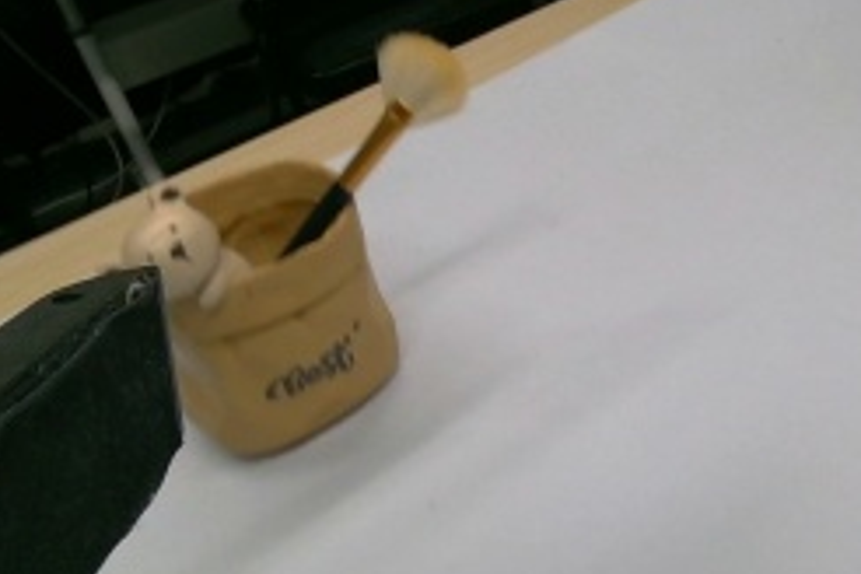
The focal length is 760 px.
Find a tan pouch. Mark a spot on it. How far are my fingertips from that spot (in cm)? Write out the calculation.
Where the fingertips would meet: at (561, 304), depth ~ 11.2 cm
Tan pouch: at (288, 351), depth ~ 25.0 cm
Forward = object depth - fingertip depth = 25.0 - 11.2 = 13.8 cm
Right of the fingertips ~ -7.7 cm
Down from the fingertips ~ 1.8 cm
Straight-line distance = sqrt(forward**2 + right**2 + down**2) = sqrt(13.8**2 + (-7.7)**2 + 1.8**2) = 15.9 cm
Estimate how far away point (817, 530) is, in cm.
22.6
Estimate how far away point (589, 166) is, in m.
0.39
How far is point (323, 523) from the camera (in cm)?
25.1
